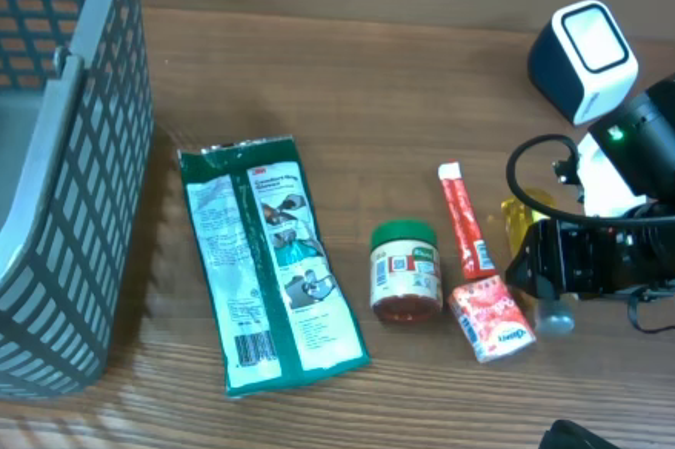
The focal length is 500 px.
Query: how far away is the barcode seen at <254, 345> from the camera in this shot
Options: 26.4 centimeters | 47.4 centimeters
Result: 47.4 centimeters
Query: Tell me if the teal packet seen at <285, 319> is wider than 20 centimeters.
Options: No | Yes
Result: No
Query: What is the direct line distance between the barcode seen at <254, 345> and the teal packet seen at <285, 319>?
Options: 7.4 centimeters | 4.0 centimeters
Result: 4.0 centimeters
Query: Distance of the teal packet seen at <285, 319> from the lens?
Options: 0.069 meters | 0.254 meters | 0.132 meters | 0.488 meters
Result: 0.488 meters
